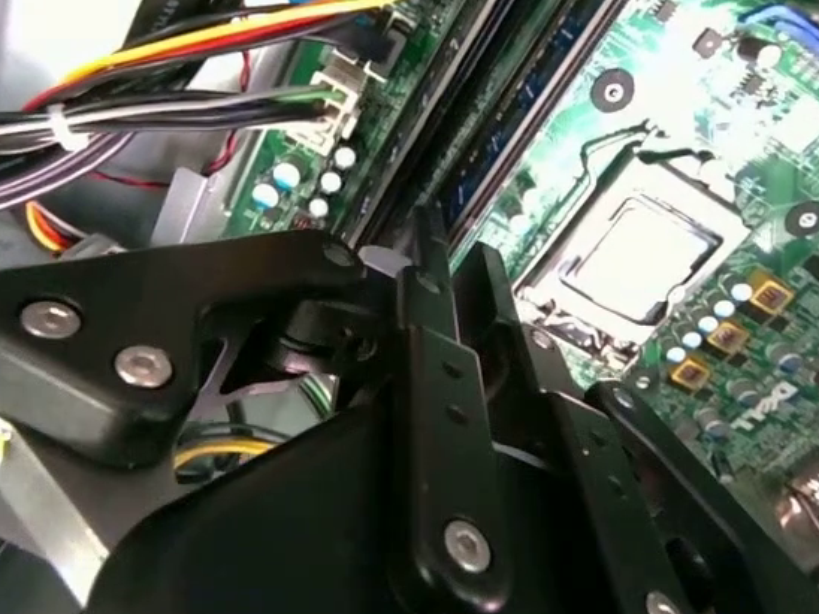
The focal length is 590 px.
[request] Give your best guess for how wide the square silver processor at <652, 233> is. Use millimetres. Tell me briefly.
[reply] Probably around 55 mm.
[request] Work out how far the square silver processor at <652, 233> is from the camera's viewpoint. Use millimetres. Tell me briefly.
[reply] Maybe 180 mm.
